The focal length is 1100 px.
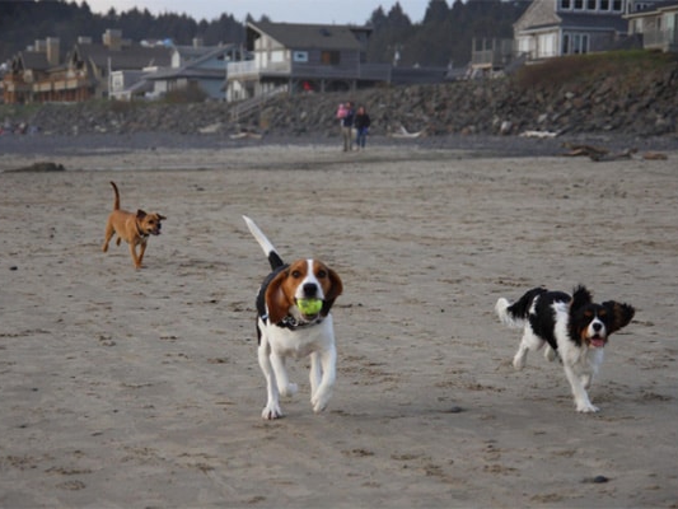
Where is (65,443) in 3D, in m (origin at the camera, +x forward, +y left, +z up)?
(5.15, 1.29, -0.89)

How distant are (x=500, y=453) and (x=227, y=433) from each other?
1.32 metres

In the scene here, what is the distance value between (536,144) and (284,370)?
30.8m

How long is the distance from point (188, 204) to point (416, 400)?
11.6 m

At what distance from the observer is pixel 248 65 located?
7686cm

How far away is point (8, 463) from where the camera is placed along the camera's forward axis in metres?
4.85

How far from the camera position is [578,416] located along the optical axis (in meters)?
5.68

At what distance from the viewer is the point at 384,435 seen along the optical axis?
17.4ft

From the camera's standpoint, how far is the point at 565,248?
1164 centimetres

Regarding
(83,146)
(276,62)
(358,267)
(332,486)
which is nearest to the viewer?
(332,486)

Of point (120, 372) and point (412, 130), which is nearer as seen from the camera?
point (120, 372)

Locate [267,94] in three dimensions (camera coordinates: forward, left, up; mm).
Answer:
(68946, 4480, 10038)

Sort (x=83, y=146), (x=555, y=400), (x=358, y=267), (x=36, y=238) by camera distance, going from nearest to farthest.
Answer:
(x=555, y=400)
(x=358, y=267)
(x=36, y=238)
(x=83, y=146)

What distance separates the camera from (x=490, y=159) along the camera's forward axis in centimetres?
2727

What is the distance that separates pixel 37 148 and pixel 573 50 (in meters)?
32.4

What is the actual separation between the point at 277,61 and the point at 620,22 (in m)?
24.2

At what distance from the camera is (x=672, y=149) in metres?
29.7

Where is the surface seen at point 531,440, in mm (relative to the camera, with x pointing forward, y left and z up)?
(5243, -915, -888)

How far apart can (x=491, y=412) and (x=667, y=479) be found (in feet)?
4.09

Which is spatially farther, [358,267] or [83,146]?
[83,146]

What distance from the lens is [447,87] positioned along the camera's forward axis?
53.4m

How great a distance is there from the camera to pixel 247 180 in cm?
2216

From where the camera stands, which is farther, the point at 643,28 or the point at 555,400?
the point at 643,28
